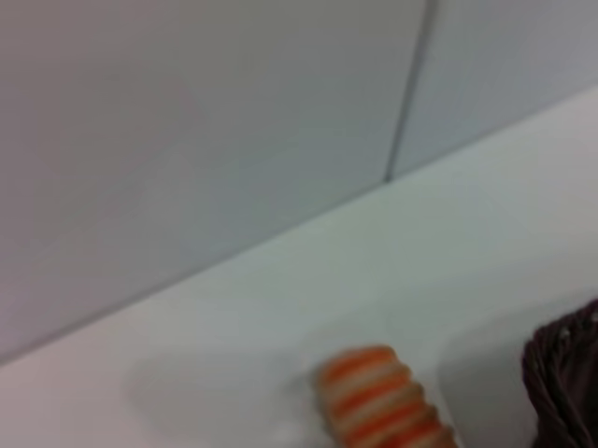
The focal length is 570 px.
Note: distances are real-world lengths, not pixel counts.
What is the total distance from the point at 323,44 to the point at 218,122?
7.0 centimetres

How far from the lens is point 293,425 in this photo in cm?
35.4

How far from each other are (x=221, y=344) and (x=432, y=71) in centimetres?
23.0

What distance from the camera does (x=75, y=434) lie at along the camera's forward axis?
35.4cm

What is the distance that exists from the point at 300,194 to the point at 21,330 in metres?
0.21

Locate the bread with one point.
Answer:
(383, 397)

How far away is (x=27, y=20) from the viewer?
0.698ft

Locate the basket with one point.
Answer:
(564, 386)

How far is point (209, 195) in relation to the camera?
14.17 inches

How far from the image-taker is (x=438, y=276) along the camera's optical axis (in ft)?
1.35

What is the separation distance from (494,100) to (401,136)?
9.0cm

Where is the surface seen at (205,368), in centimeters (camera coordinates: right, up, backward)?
(-5.8, -9.4, -37.6)

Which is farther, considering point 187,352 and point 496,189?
point 496,189

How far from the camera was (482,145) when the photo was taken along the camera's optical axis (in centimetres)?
48.7

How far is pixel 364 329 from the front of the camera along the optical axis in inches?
15.36

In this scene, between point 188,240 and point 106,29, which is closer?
point 106,29

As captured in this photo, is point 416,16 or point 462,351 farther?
point 462,351

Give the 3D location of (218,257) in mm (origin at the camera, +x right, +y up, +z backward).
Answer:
(-55, -23, -421)

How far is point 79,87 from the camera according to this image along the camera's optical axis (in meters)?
0.25
